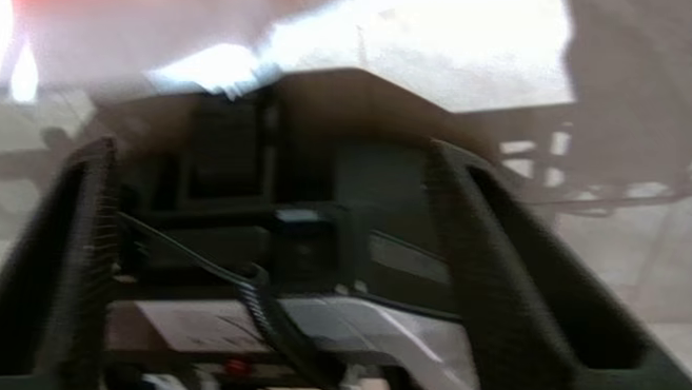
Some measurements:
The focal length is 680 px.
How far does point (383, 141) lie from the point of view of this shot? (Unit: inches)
28.1 inches
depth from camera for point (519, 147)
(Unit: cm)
73.0 centimeters
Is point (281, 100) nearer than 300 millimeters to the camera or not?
no
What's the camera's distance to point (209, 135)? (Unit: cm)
58.4 centimeters
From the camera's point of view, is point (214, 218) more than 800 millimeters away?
no
